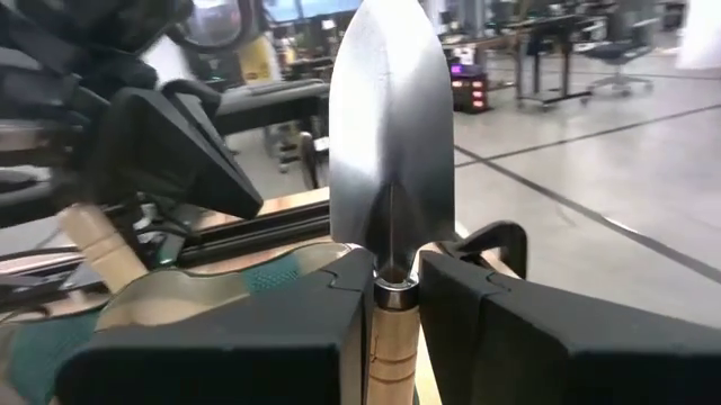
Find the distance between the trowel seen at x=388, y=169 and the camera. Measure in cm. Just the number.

9.2

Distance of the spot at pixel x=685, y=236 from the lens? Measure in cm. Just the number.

177.2

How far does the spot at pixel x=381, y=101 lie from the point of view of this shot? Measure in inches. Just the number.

3.7

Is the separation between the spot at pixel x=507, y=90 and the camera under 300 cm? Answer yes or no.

No

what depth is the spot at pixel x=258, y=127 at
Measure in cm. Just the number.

83.0

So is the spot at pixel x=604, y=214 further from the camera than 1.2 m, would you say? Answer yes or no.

Yes

